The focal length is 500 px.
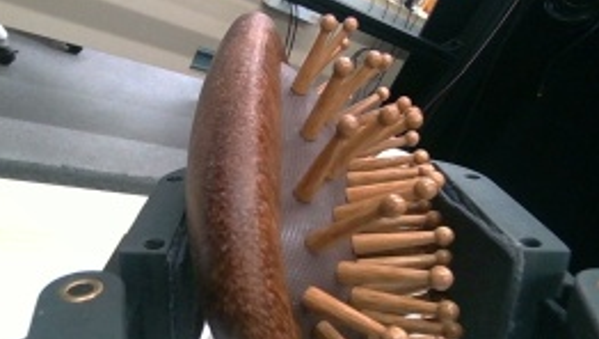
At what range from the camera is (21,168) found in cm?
121.3

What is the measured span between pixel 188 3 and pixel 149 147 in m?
0.53

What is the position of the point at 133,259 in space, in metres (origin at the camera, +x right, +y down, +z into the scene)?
(-0.025, 0.014, 0.073)

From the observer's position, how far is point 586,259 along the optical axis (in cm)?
125.8

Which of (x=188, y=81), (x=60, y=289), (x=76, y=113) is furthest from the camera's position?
(x=188, y=81)

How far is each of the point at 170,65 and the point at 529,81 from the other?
0.98 metres

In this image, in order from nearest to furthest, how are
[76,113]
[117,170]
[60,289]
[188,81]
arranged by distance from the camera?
[60,289] < [117,170] < [76,113] < [188,81]

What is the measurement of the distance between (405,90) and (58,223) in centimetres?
118.4

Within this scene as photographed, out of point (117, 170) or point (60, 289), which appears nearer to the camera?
point (60, 289)

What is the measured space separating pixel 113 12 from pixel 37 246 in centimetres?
106.4

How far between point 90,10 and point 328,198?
125.6cm

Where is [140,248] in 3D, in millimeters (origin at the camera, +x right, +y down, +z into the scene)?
(-24, 12, 73)

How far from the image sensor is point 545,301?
7.8cm

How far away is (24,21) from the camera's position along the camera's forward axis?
1.12m

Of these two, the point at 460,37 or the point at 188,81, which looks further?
the point at 188,81

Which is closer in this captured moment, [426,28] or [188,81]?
[426,28]

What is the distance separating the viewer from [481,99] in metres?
1.38

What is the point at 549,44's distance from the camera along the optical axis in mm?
1352

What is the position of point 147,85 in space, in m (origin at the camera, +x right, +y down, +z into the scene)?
(-0.613, -0.335, 1.948)

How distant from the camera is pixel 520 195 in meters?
1.39

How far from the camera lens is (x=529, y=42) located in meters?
1.33

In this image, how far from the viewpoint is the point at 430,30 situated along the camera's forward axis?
131.2 centimetres

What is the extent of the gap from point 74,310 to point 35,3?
4.167 feet
